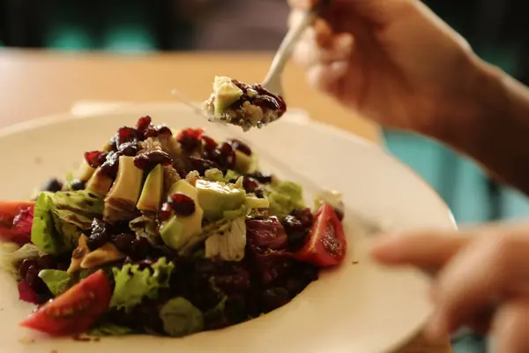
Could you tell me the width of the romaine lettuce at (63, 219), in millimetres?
Around 39 millimetres, I'd say.
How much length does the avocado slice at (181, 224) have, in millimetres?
It's 31 millimetres long.
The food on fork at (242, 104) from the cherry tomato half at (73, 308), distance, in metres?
Looks like 0.129 metres.
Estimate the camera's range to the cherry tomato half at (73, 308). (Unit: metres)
That's 0.455 metres.
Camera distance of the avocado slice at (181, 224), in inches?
Roughly 18.6 inches from the viewpoint.
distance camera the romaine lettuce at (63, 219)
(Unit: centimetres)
Maybe 50.0 centimetres.
